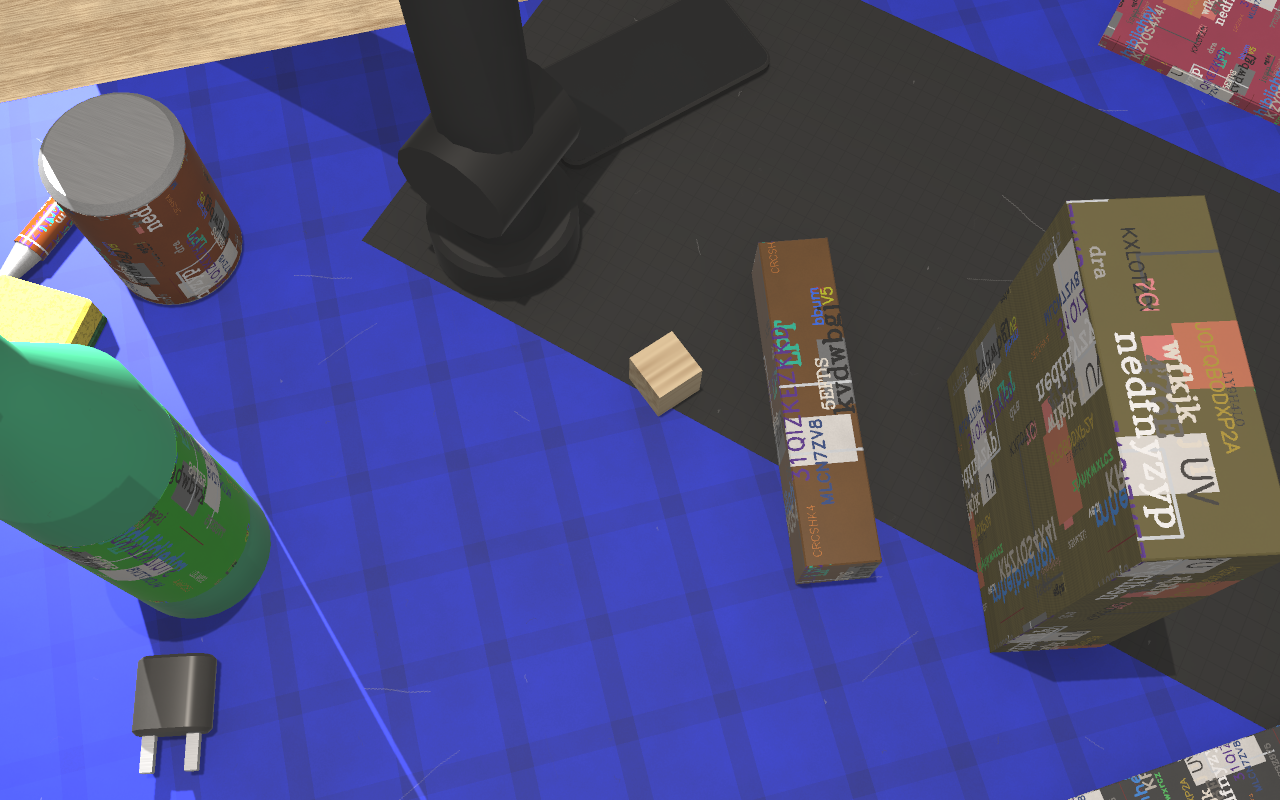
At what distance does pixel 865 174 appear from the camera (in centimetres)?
74.5

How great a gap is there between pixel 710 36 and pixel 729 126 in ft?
0.21

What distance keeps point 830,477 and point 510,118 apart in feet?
0.80

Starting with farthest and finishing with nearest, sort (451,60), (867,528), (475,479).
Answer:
1. (475,479)
2. (867,528)
3. (451,60)

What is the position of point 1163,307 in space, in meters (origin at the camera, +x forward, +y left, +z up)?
(0.490, -0.213, 0.038)

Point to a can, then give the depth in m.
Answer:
(141,197), 0.607 m

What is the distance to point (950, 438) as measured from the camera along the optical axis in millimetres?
682

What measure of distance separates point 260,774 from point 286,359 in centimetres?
22.9

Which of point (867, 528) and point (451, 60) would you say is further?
point (867, 528)

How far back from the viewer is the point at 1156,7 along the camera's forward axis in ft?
2.57

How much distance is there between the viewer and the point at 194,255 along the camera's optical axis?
26.26 inches

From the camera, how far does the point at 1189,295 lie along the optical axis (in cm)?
49.2

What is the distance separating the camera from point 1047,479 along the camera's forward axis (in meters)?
0.54

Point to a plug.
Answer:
(174,704)

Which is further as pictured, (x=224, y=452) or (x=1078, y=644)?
(x=224, y=452)

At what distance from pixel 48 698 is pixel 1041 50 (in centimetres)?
69.9

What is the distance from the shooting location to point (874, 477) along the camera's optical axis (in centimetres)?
67.3

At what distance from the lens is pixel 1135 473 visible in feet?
1.52

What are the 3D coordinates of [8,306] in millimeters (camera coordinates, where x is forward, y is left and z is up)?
(675, 353, 52)
